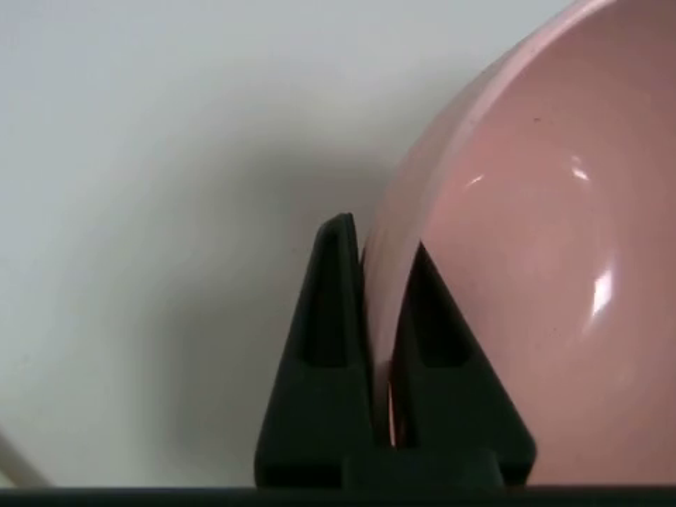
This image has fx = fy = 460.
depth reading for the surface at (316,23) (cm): 16.7
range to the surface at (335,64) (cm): 16.4
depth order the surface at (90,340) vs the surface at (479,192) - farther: surface at (479,192)
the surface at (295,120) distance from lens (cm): 15.3
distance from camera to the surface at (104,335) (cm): 11.7
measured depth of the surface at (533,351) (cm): 14.3
